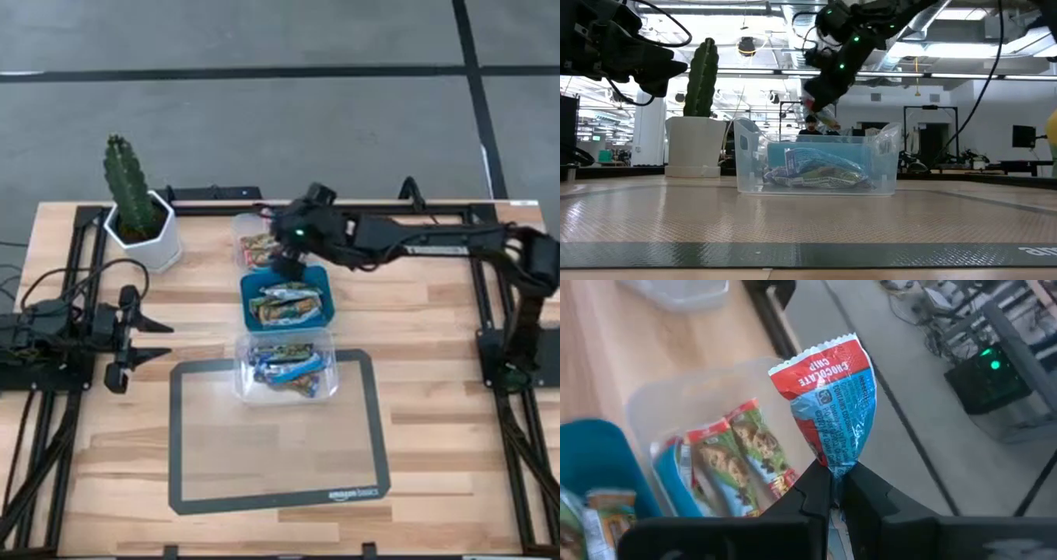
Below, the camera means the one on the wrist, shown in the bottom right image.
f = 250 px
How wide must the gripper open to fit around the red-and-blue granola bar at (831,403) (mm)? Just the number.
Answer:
30
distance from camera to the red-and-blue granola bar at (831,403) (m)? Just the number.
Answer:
0.081
